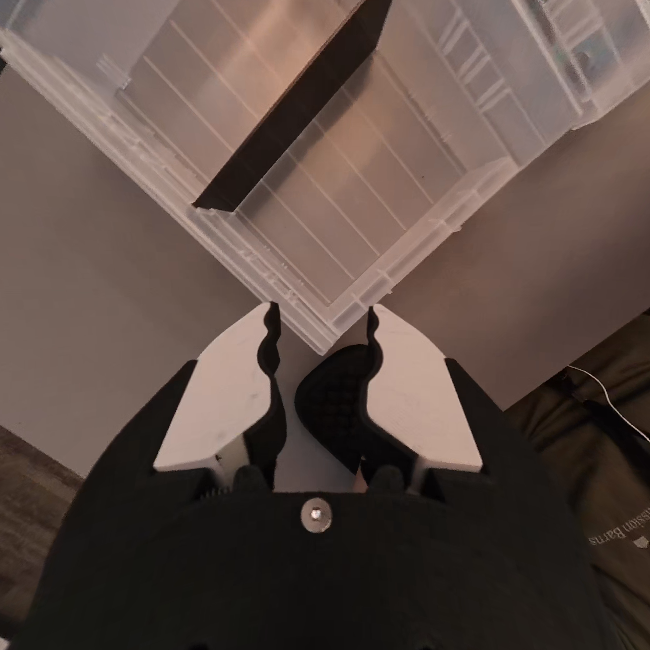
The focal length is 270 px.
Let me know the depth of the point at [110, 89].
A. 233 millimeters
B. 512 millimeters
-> A
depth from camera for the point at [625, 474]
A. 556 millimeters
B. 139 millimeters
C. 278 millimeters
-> C
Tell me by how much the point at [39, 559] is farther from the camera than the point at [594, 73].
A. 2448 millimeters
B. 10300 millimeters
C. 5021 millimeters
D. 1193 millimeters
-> D
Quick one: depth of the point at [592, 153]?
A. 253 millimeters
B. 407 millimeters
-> A
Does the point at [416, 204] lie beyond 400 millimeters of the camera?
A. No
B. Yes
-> A
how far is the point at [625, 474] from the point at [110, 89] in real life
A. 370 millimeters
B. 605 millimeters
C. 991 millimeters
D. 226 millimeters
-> B
